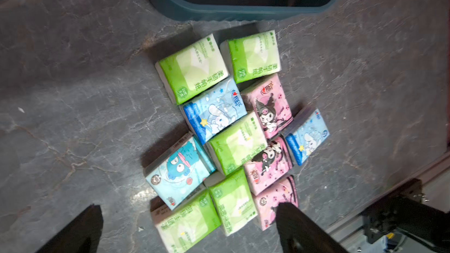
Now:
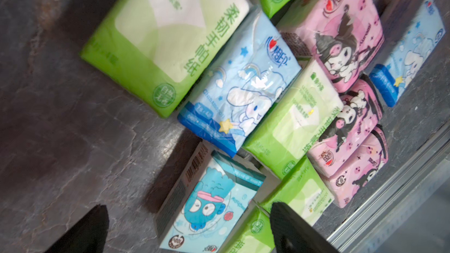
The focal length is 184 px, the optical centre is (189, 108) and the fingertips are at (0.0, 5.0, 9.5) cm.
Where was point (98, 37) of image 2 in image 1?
[168, 58]
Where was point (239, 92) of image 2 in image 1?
[214, 107]
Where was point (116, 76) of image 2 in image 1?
[168, 75]
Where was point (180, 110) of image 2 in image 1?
[186, 104]
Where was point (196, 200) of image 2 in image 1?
[176, 157]
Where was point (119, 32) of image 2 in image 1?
[176, 60]
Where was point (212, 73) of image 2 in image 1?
[205, 93]
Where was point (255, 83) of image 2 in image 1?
[223, 107]
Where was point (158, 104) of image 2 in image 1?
[178, 95]
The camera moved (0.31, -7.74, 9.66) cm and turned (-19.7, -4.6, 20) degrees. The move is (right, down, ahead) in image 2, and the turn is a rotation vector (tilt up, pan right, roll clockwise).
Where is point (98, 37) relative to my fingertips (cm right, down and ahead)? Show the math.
Match in image 1: (168, 58)
Lens distortion: small
Corrected for the turn = (168, 58) rotated by (19.7, 4.6, -20) degrees = (150, -8)
Parallax in x = 150 - 98 = 52 px
Pixels from centre = 150 - 189 = -39 px
Depth = (focal length × move right - pixels from centre × move ahead) / parallax = (184 × 0.31 - (-39) × 9.66) / 52 = (57.04 - (-376.74)) / 52 = 433.78 / 52 = 8.3 cm
Right of the camera ≈ -4.2 cm
Down from the camera ≈ -3.0 cm
Offset = (right, down, depth) - fingertips = (-4.2, -3.0, 8.3) - (0.0, 5.0, 9.5) = (-4.2, -8.0, -1.2) cm
Is that point where the fingertips would close? no
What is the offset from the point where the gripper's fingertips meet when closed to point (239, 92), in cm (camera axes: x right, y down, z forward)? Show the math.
Match in image 1: (214, 107)
Lens distortion: small
Corrected for the turn = (214, 107) rotated by (19.7, 4.6, -20) degrees = (218, 29)
Parallax in y = 29 - 92 = -63 px
Pixels from centre = 29 - 108 = -79 px
Depth = (focal length × move down - pixels from centre × move ahead) / parallax = (184 × (-7.74) - (-79) × 9.66) / (-63) = (-1424.16 - (-763.14)) / (-63) = -661.02 / (-63) = 10.5 cm
Right of the camera = (x - centre x) × depth / focal length = (239 - 189) × 10.5 / 184 = 2.9 cm
Down from the camera = (y - centre y) × depth / focal length = (92 - 108) × 10.5 / 184 = -0.9 cm
Offset = (right, down, depth) - fingertips = (2.9, -0.9, 10.5) - (0.0, 5.0, 9.5) = (2.9, -5.9, 1.0) cm
Is that point where the fingertips would close? no
